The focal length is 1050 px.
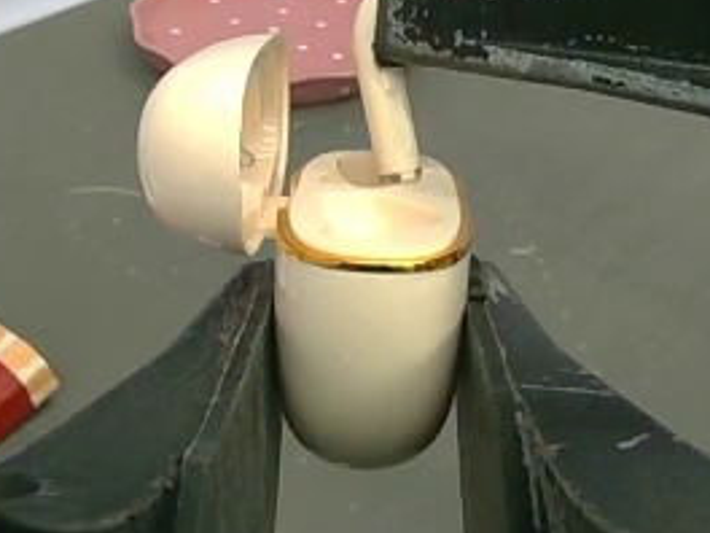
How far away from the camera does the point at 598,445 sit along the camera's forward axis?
0.283 ft

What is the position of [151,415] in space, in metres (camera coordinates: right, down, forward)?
(-0.018, 0.013, 0.093)

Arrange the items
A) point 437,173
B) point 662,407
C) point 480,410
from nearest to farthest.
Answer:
point 480,410, point 437,173, point 662,407

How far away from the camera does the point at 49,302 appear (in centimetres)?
48.8

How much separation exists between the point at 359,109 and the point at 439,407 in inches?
20.25

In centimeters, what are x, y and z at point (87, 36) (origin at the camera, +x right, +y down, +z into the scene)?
(-18.0, -15.5, 69.7)

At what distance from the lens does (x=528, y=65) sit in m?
0.13

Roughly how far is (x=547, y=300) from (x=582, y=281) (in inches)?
0.94

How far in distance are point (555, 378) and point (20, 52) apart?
64.1 cm

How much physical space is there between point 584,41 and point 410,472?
0.31m

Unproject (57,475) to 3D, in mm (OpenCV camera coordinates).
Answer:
(-22, 15, 79)

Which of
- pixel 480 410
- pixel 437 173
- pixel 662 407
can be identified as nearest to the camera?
pixel 480 410

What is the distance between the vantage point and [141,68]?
664mm

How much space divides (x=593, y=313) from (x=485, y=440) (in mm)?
399

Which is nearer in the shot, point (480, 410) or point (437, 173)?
point (480, 410)

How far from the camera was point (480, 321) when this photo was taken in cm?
12.0

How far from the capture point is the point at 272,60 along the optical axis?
0.13 m

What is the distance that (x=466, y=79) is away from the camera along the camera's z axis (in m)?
0.66

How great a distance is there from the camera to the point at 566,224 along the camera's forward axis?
0.54 meters

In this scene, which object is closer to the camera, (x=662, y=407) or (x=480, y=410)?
(x=480, y=410)

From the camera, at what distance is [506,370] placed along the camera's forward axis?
0.10 metres

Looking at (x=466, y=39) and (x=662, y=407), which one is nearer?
(x=466, y=39)

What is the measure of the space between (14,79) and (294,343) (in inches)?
22.84
